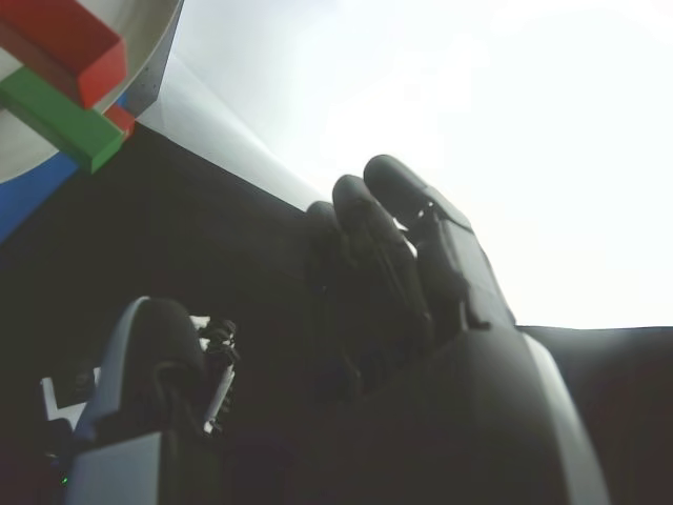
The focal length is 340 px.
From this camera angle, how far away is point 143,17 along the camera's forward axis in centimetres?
24.4

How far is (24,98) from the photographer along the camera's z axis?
0.201 meters
